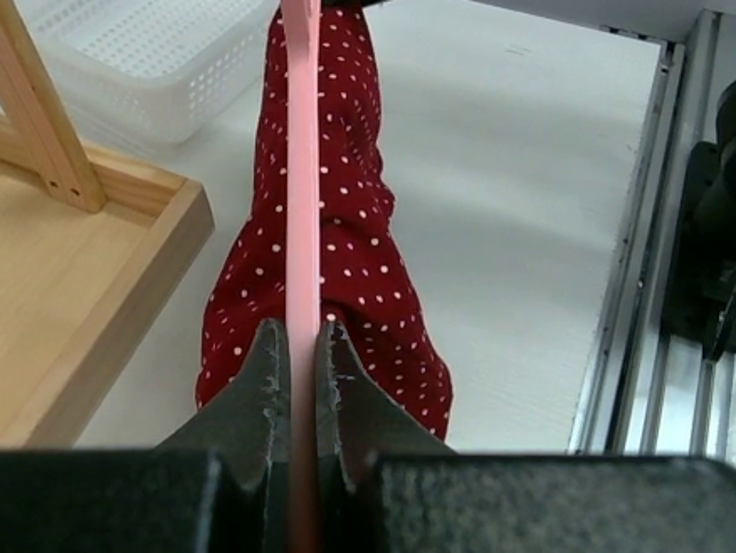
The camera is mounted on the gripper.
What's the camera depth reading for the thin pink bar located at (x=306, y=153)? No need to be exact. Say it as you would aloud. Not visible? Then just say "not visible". one hundred fifty-four millimetres
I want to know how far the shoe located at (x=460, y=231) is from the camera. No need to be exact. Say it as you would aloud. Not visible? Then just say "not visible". not visible
